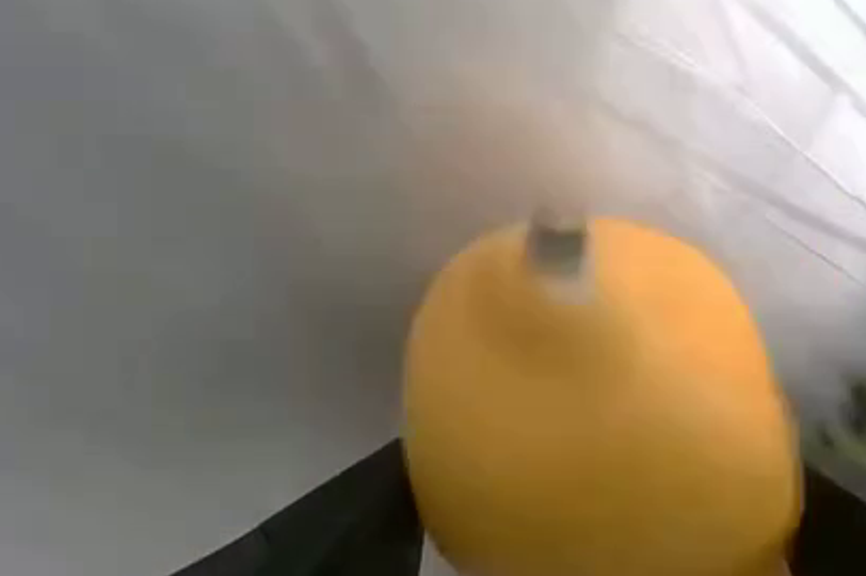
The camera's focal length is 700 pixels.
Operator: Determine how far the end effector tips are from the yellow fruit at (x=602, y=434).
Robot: 33 millimetres
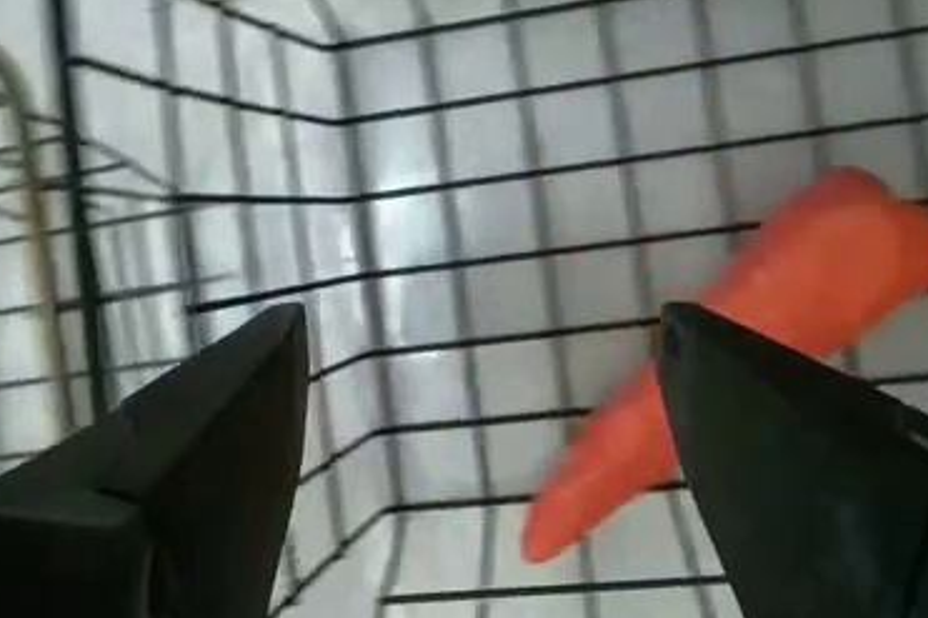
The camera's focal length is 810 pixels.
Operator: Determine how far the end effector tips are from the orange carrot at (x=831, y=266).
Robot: 134 millimetres
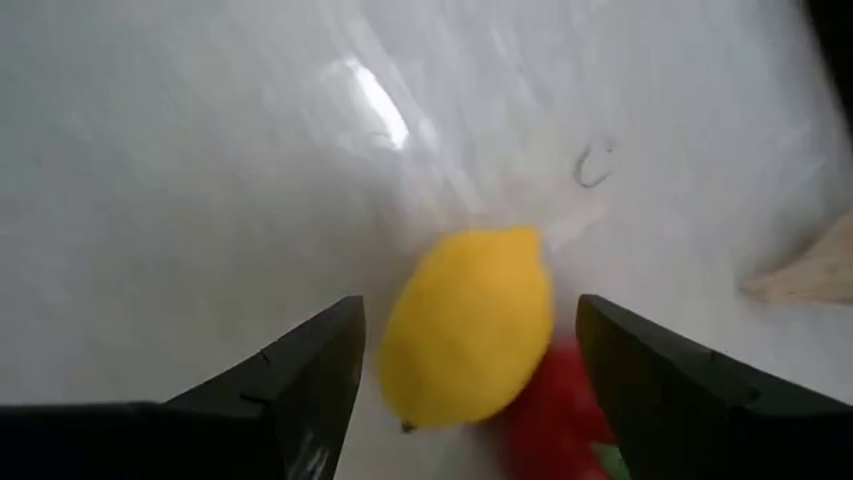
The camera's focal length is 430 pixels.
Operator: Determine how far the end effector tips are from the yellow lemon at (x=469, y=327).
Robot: 8 millimetres
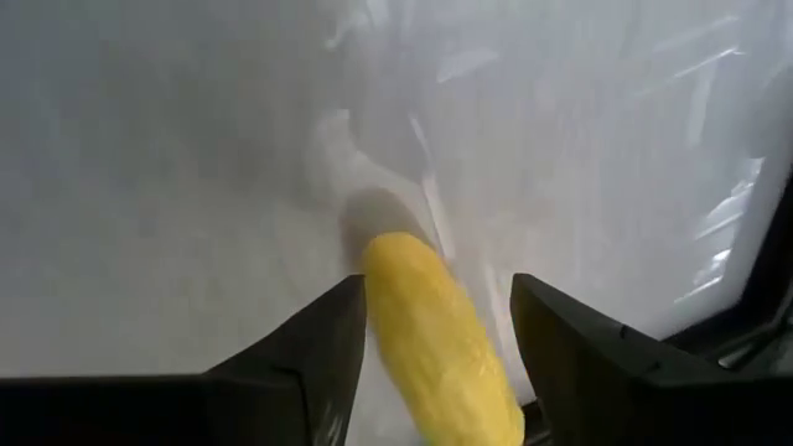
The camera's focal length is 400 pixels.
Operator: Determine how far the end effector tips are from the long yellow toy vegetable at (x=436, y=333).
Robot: 15 millimetres
